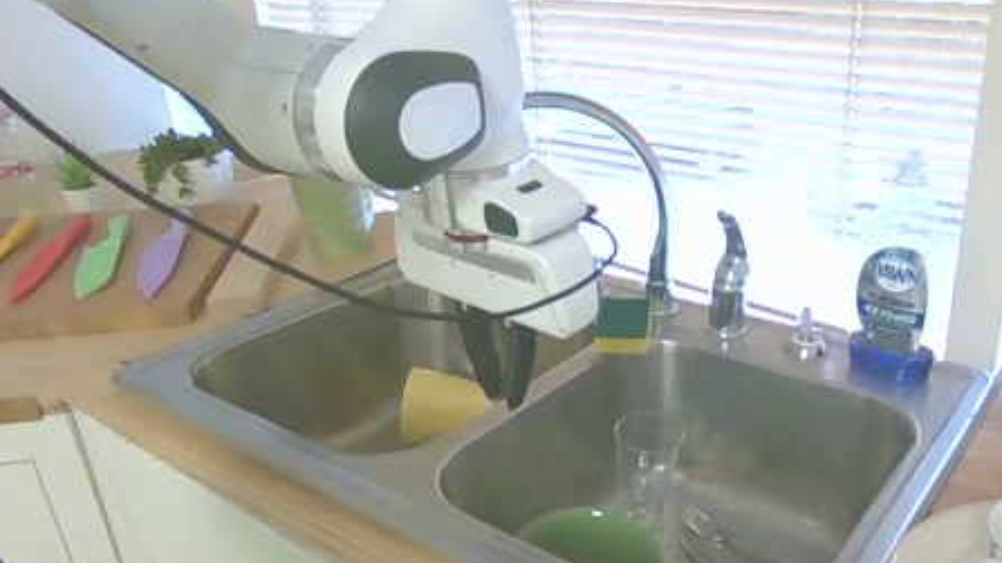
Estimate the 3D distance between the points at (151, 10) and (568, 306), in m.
0.315
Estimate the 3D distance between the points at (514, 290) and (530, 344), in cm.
6.9
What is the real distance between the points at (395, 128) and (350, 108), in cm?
2.8
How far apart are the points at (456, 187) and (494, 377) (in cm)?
20.1
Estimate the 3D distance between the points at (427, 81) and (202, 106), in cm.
15.6
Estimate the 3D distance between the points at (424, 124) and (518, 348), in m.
0.224
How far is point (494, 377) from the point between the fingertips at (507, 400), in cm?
2.3
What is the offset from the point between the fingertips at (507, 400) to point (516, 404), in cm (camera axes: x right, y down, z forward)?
1.1, 0.2, -2.3
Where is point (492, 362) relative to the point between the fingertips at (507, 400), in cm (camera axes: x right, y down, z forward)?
-1.3, -3.4, -0.6
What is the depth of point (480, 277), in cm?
68.3
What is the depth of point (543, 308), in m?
0.647
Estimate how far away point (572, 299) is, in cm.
64.0
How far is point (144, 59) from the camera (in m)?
0.514
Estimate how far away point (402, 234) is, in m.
0.731
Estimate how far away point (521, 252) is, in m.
0.625
